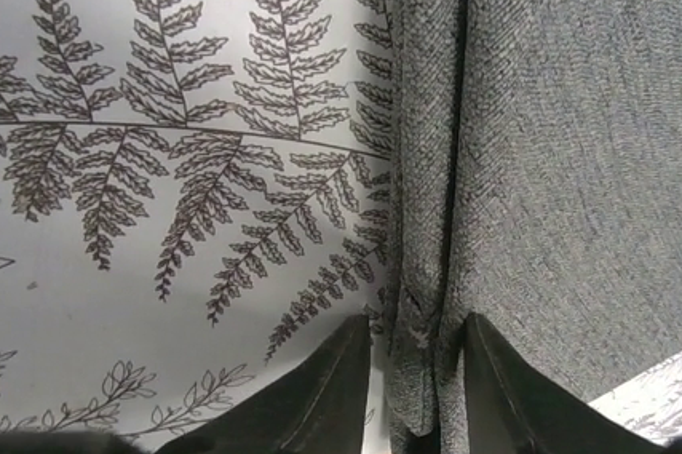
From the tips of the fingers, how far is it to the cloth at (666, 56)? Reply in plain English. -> roughly 9 cm
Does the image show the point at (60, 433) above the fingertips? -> no
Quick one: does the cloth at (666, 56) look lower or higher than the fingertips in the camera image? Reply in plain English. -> The cloth at (666, 56) is higher in the camera image.
